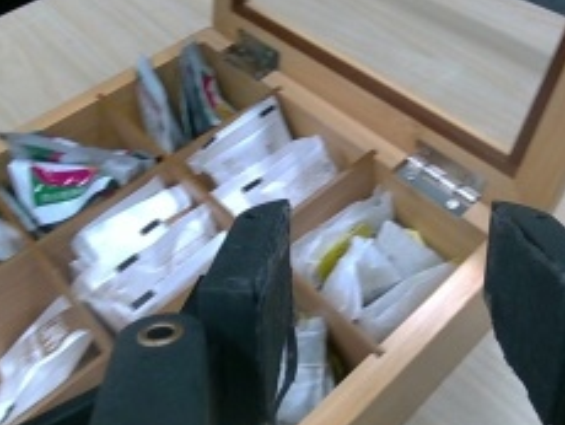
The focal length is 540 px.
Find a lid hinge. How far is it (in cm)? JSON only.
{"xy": [428, 170], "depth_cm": 24.2}
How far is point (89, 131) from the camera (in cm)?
29.1
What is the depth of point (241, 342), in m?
0.070
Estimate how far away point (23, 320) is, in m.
0.243
